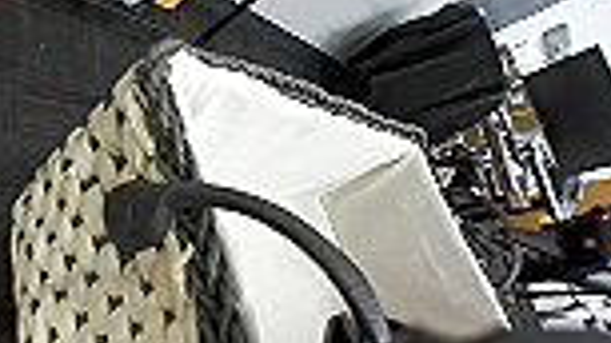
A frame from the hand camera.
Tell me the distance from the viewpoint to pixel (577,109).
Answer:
Around 184 cm.
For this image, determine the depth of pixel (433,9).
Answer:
That's 183 cm.
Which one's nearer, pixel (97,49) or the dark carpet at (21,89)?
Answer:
The nearer one is the dark carpet at (21,89).
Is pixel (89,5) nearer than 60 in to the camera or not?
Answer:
Yes.
